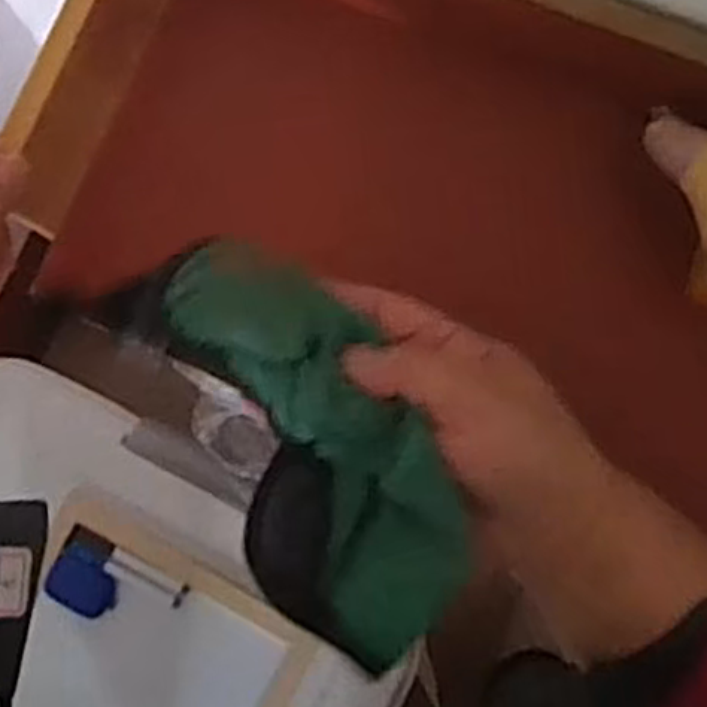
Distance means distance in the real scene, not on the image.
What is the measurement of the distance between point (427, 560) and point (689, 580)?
9.0cm

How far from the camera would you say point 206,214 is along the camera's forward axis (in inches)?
23.40

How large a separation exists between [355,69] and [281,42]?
0.139ft

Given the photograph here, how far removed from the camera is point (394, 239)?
60.4cm

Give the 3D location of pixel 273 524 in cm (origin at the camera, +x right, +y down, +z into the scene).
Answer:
(-3.1, 6.6, 42.1)

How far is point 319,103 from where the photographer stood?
57.5cm

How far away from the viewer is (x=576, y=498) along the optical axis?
0.39m

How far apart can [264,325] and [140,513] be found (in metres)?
0.56

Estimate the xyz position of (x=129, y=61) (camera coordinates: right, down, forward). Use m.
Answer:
(-0.105, -0.137, 0.486)

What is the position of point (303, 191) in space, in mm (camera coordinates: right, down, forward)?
(-28, -92, 597)

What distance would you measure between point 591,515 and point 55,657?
631 millimetres

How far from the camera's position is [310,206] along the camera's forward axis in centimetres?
60.0

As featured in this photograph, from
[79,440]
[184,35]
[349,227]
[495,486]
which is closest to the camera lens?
[495,486]

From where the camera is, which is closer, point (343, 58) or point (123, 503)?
point (343, 58)

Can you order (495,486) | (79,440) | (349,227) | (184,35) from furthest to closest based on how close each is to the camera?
(79,440) → (349,227) → (184,35) → (495,486)

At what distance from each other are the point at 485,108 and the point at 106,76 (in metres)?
0.20

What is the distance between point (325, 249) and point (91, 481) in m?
0.40

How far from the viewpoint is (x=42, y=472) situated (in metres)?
0.89

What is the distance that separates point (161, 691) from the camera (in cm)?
90.3

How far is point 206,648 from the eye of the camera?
2.983 ft

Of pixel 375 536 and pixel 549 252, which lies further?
pixel 549 252

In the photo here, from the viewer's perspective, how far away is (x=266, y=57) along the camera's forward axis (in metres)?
0.56

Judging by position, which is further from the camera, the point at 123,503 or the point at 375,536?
the point at 123,503
